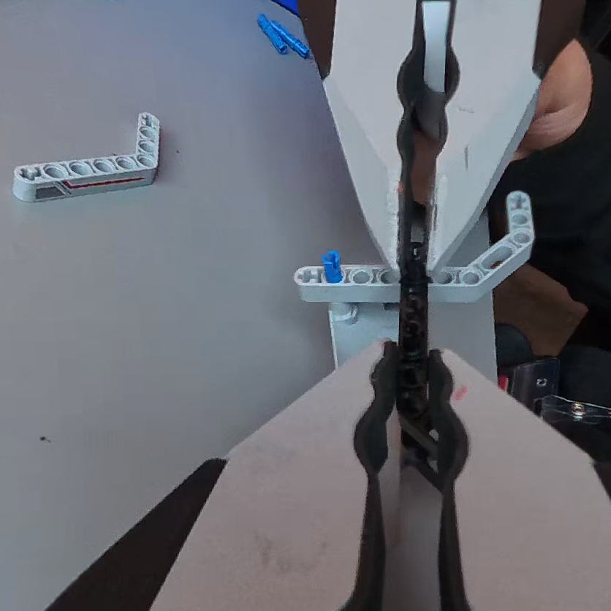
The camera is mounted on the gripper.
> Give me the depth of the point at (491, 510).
Around 0.078 meters.
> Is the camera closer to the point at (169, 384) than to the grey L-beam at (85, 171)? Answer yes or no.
yes
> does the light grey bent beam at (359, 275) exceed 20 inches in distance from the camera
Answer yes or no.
no
